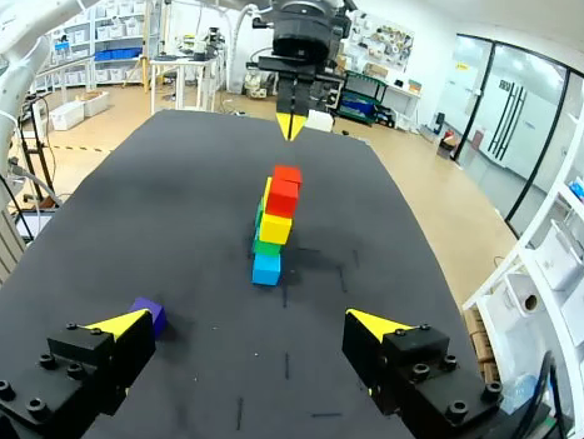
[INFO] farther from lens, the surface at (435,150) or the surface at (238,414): the surface at (435,150)
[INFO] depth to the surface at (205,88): 2.732 m
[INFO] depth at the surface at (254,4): 0.300 m
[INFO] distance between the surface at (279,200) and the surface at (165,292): 0.169 m
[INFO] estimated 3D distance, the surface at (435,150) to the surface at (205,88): 3.720 m
